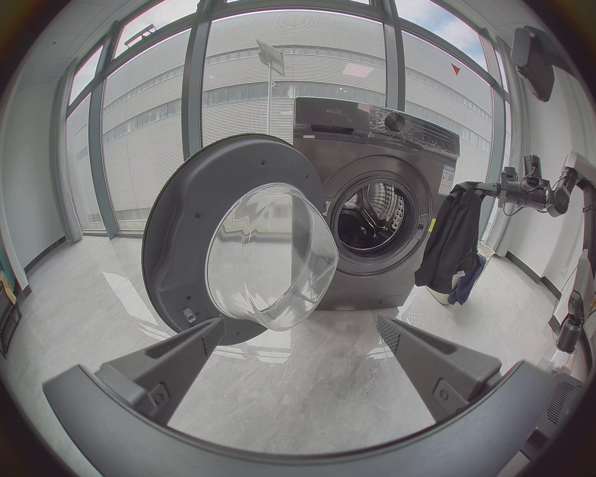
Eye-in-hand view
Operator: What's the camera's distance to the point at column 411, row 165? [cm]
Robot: 42.5 cm
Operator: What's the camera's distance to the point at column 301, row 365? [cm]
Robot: 50.8 cm
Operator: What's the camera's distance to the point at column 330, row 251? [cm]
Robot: 37.6 cm
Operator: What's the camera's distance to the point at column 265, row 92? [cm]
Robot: 89.6 cm
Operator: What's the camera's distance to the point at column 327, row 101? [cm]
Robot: 35.9 cm
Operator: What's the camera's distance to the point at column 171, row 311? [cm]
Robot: 18.2 cm
